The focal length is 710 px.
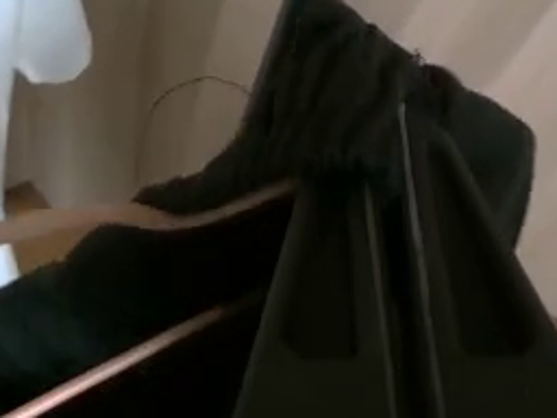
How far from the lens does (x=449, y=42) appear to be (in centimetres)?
92.9

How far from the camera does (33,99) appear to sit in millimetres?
1117

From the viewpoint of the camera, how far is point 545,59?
0.935 m

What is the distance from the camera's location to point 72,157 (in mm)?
1225

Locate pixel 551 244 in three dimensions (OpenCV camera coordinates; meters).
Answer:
(0.538, 0.069, 1.359)

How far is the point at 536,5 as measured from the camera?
0.853 metres

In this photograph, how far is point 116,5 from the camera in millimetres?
955

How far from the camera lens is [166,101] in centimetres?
109.3

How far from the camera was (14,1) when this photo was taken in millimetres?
587

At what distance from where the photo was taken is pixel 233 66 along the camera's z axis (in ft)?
3.238
